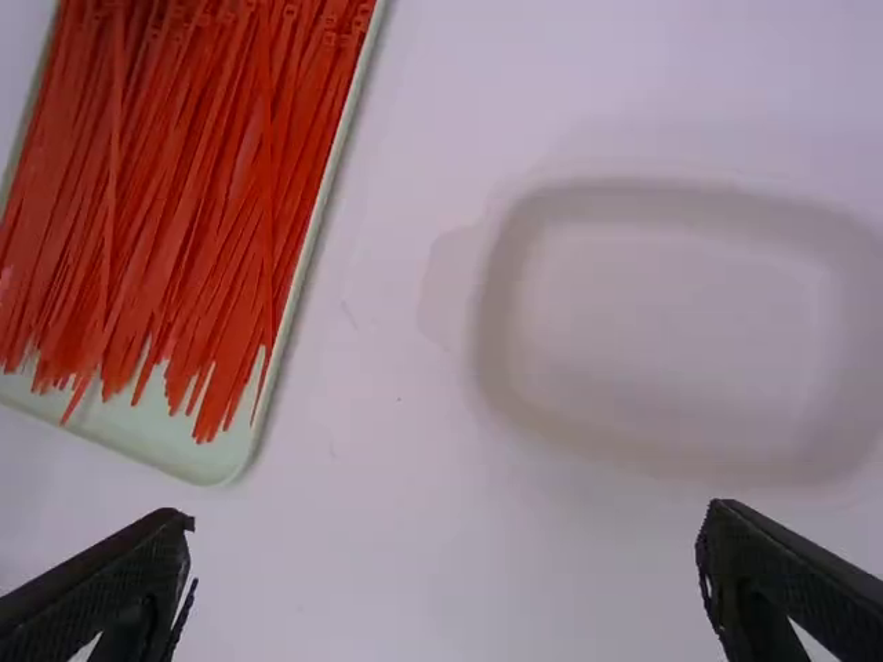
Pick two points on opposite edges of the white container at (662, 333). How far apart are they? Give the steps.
True span ~ 14.8 cm
Opposite edges: (664, 472), (693, 185)
Span in pixels = sqrt((693 - 664)**2 + (472 - 185)**2) = 288 px
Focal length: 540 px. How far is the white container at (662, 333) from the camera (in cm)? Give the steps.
Depth = focal length * true span / span in pixels = 540 * 14.8 / 288 = 27.8 cm
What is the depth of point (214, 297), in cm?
34.4
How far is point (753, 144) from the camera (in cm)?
27.7
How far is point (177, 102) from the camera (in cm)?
36.0
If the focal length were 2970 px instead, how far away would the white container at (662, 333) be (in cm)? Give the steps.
Depth = focal length * true span / span in pixels = 2970 * 14.8 / 288 = 152.6 cm
